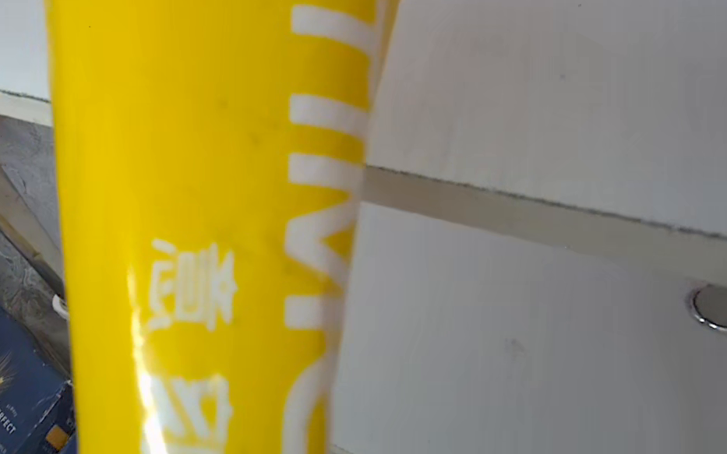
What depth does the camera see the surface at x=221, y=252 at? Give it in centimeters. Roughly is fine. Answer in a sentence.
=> The distance from the camera to the surface at x=221, y=252 is 6 cm.
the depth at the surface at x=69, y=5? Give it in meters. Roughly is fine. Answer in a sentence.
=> The camera is separated from the surface at x=69, y=5 by 0.06 m.
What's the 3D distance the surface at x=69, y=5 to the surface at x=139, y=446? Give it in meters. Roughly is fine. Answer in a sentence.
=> The real-world distance between the surface at x=69, y=5 and the surface at x=139, y=446 is approximately 0.05 m.
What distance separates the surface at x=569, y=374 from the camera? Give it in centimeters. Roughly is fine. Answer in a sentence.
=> The surface at x=569, y=374 lies at roughly 43 cm from the camera.
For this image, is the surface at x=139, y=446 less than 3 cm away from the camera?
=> no
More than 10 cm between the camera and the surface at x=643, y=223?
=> yes
